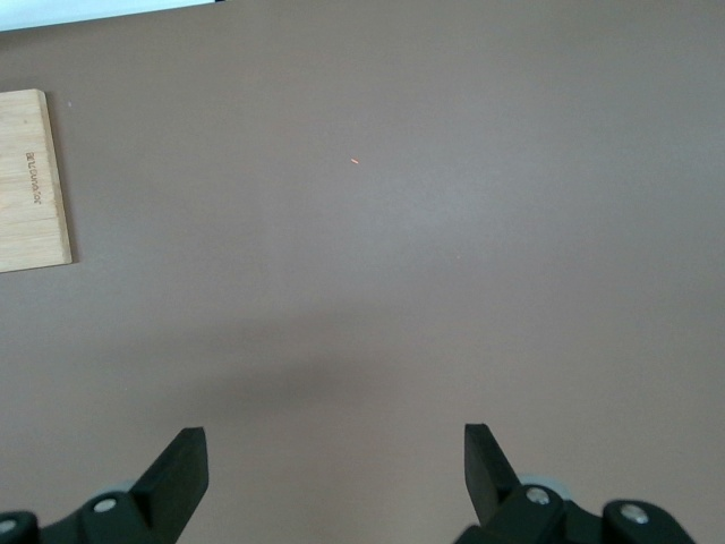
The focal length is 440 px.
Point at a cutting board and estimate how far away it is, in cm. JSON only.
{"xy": [34, 231], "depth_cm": 59.8}
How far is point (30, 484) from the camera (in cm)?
62.5
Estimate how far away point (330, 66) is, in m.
0.60
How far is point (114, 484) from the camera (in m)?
0.62
